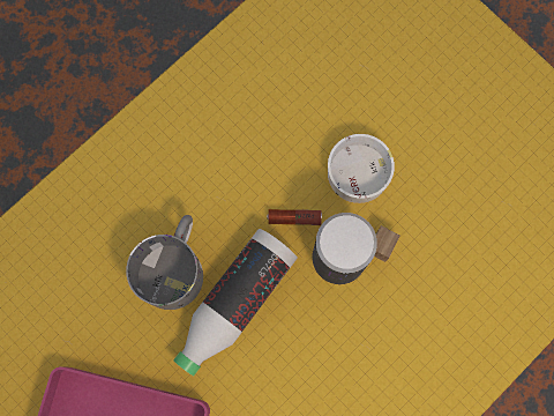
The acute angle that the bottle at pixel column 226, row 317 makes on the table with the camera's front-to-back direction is 39 deg.
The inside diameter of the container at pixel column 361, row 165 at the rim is 7.5 cm.
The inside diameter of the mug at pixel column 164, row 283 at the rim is 7.7 cm.
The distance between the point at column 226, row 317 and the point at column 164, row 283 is 10.3 cm.
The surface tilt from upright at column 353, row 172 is 90 deg.
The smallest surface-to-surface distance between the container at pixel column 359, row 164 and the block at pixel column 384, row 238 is 3.7 cm.
